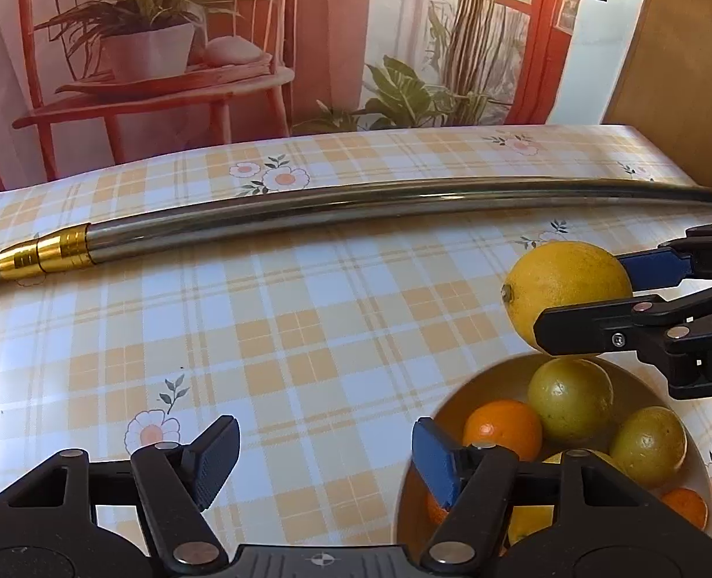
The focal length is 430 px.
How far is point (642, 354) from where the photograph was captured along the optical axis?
0.125 m

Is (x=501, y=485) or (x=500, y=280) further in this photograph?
(x=500, y=280)

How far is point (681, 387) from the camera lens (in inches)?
3.93

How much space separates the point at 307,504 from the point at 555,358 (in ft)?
0.500

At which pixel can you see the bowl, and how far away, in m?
[410,505], 0.166 m

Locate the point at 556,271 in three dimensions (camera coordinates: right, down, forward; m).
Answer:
(0.086, -0.009, 0.173)

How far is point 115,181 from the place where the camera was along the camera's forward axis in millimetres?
342

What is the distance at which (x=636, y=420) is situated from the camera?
19.0 cm

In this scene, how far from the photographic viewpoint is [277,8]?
21.12 inches

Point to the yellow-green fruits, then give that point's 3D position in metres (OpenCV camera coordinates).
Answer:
(570, 400), at (0.105, 0.052, 0.187)

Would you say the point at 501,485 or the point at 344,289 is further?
the point at 344,289

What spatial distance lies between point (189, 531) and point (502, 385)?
0.187 metres

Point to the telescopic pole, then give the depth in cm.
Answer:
(332, 209), 29.8 cm

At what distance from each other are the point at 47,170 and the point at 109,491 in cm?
75.5

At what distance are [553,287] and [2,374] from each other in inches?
12.27

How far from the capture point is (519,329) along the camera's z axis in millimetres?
182

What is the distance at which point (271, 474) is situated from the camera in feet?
0.633

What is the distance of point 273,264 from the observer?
0.285m

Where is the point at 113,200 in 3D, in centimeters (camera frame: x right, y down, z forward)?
(-20.3, -7.9, 32.2)

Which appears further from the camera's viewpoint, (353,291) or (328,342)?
(353,291)
